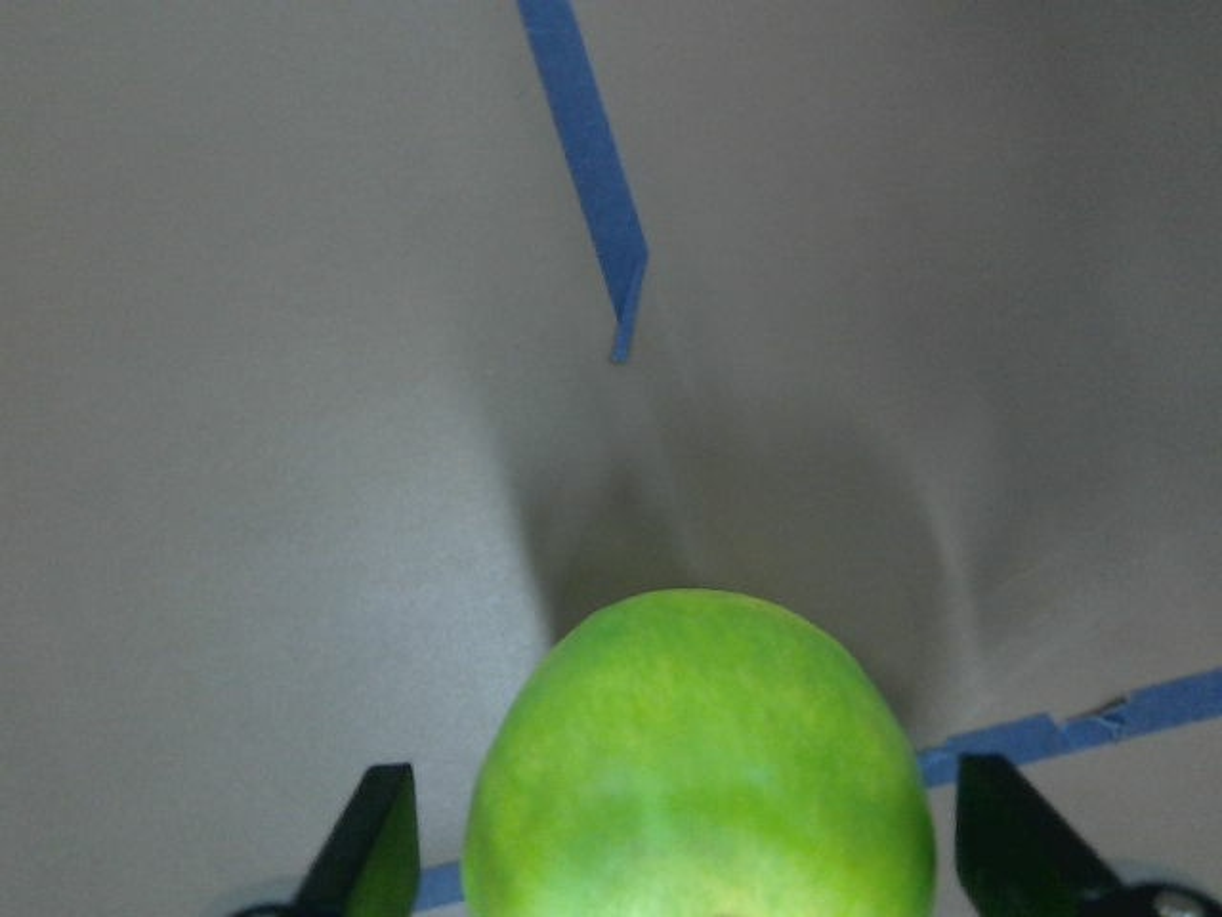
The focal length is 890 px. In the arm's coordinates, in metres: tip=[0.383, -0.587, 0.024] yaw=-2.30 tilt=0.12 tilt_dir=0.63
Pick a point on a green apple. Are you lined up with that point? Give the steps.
Green apple: at (697, 759)
Going straight down, the gripper lands at: (680, 778)
Offset right in the picture: about 0.004 m
Offset up in the picture: about 0.018 m
Picture right, in the arm's axes = (cos(yaw), sin(yaw)) = (cos(-2.30), sin(-2.30)) = (-0.666, -0.746)
Picture up, in the arm's axes = (-sin(yaw), cos(yaw)) = (0.746, -0.666)
Move = offset right * picture right + offset up * picture up = 0.004 * (-0.666, -0.746) + 0.018 * (0.746, -0.666) = (0.011, -0.015) m
Target = tip + move = (0.383, -0.587) + (0.011, -0.015) = (0.394, -0.602) m
Length of the move = sqrt(0.011^2 + (-0.015)^2) = 0.019 m
Lined up (within 0.02 m)? 0.019 < 0.02, so yes
